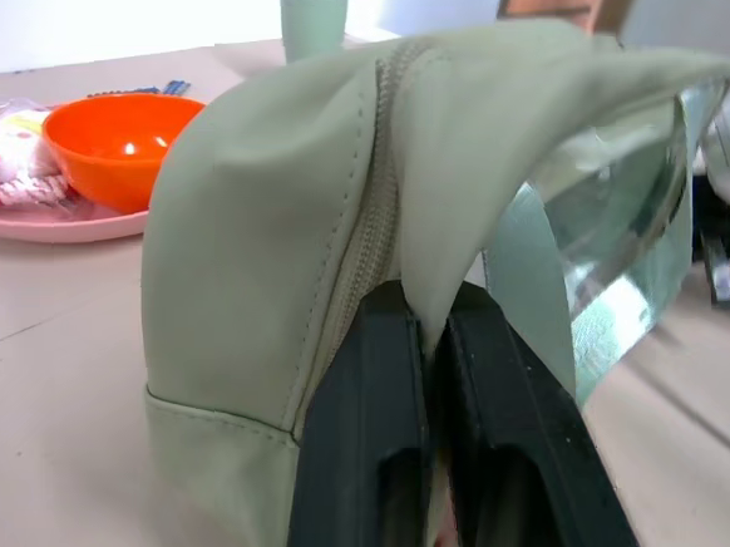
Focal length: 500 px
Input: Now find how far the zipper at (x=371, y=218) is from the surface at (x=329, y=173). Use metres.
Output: 0.012 metres
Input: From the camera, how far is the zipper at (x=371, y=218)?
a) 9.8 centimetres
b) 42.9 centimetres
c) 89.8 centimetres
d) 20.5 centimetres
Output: a) 9.8 centimetres
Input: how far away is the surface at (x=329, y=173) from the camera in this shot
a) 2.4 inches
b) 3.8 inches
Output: b) 3.8 inches
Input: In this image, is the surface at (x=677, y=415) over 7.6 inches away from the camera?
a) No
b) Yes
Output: b) Yes
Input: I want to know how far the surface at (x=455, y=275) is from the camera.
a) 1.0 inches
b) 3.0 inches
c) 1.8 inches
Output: b) 3.0 inches
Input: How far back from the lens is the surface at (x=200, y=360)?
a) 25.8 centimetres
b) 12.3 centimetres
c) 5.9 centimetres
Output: b) 12.3 centimetres
